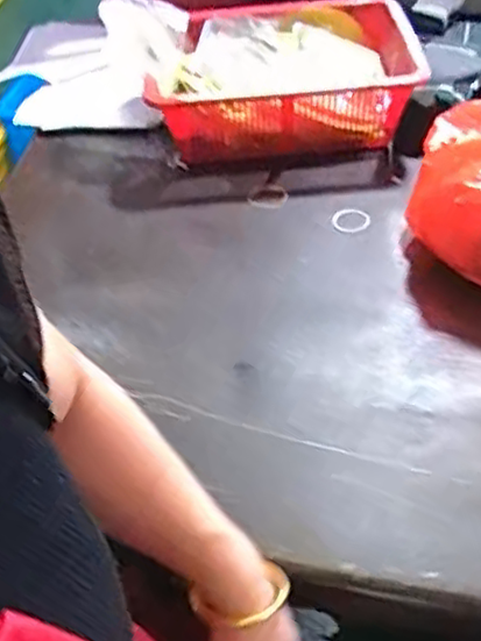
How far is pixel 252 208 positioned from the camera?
104.0cm

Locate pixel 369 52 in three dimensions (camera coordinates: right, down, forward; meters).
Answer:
(0.207, -0.426, 1.197)

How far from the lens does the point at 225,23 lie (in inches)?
48.93

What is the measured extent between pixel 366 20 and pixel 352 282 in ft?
1.795

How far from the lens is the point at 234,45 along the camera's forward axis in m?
1.220

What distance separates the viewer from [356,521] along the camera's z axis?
0.654 meters

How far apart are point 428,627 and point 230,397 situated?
0.308 metres

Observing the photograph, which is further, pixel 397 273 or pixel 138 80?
pixel 138 80

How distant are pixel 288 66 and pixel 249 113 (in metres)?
0.140

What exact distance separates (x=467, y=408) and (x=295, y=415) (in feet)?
0.589

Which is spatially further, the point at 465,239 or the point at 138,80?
the point at 138,80

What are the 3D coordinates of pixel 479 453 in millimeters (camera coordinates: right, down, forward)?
(238, 132, 709)

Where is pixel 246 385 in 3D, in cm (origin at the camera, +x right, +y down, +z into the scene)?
(0.7, 7.2, 79.7)

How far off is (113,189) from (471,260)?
1.760ft

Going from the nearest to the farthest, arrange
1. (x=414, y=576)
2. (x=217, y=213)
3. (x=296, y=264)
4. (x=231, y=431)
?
1. (x=414, y=576)
2. (x=231, y=431)
3. (x=296, y=264)
4. (x=217, y=213)

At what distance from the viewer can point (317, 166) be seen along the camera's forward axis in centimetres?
109.4

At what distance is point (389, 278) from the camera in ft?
3.051

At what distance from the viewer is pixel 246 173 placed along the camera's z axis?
1.109 m

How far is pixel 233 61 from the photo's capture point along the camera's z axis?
3.985ft

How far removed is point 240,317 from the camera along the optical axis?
899 mm

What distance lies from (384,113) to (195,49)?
343 mm

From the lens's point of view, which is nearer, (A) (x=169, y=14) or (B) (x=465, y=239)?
(B) (x=465, y=239)

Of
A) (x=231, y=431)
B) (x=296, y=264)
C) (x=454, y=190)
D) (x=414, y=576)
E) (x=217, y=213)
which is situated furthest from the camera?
(x=217, y=213)
